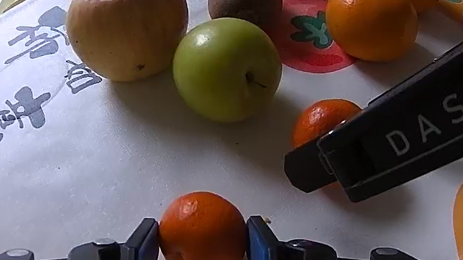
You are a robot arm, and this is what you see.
If the green apple located at (225, 66) and the wrinkled brown apple located at (125, 23) swapped places, on which side of the wrinkled brown apple located at (125, 23) would the green apple located at (225, 66) then be in the image, right or left?
left
In standard image coordinates, where y grows downward, which of the wrinkled brown apple located at (125, 23) or the green apple located at (225, 66) has the smaller y value?
the wrinkled brown apple
With x increasing toward the image's left edge, which of the green apple located at (225, 66) or the wrinkled brown apple located at (125, 23) has the larger x?
the wrinkled brown apple
